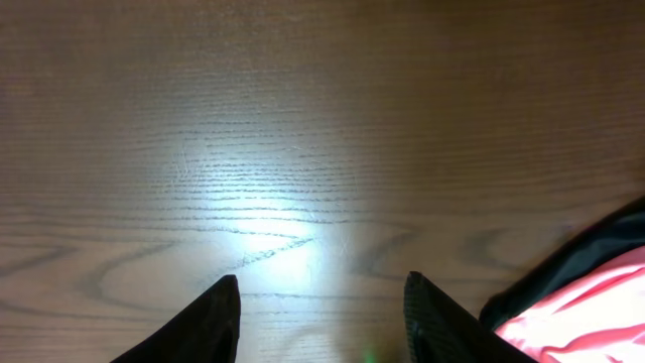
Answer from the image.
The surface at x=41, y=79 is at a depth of 21 centimetres.
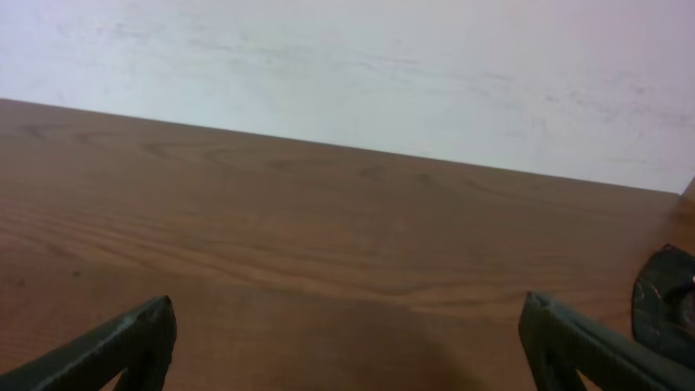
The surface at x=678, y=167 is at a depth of 58 centimetres.
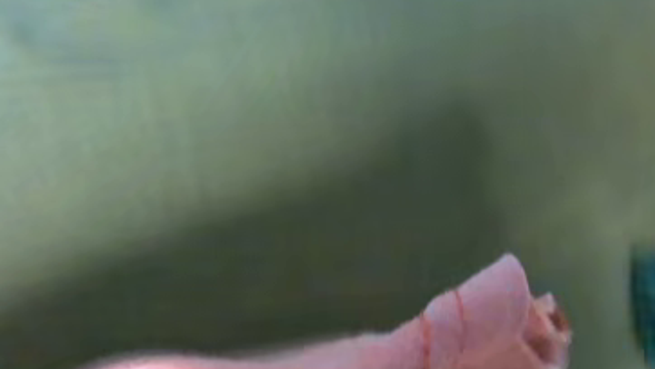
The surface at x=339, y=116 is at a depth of 40 centimetres.
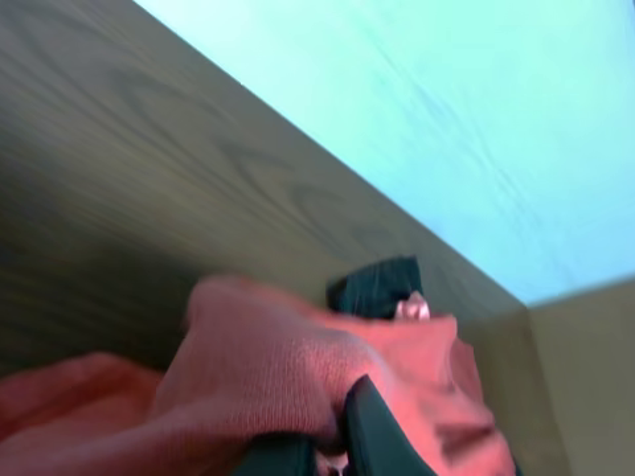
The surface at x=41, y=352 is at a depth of 24 centimetres.
